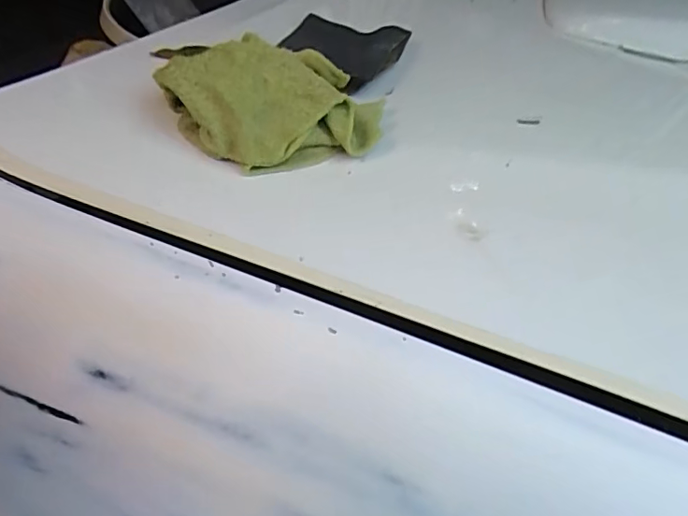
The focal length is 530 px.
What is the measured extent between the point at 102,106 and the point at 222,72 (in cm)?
10.9

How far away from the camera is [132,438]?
0.305 meters

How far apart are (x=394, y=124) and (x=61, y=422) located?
1.027ft

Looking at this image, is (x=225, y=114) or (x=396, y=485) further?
(x=225, y=114)

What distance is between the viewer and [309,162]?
1.206ft

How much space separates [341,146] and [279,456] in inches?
8.17

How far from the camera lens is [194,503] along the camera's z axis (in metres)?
0.306

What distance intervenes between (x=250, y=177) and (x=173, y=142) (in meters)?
0.064

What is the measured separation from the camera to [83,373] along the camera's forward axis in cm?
30.1

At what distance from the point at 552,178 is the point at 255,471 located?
0.286 meters

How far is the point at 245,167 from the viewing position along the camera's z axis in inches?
13.79

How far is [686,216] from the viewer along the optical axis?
386 mm

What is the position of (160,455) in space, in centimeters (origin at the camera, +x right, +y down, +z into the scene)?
(-10.8, 11.6, 30.3)

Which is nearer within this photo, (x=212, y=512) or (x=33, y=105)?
(x=212, y=512)

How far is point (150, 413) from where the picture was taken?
295 mm

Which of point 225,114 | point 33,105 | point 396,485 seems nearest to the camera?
point 396,485

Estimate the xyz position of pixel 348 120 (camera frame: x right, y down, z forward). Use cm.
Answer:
(0.2, -9.4, 36.1)

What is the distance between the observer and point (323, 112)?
35.0cm

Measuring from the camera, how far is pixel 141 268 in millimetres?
299

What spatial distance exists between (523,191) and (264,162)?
0.183 m

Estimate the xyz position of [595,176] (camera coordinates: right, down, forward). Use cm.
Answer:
(18.2, -6.0, 40.2)

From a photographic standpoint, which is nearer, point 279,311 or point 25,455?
point 279,311

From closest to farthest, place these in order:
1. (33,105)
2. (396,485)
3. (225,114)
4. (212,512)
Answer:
(396,485), (212,512), (225,114), (33,105)
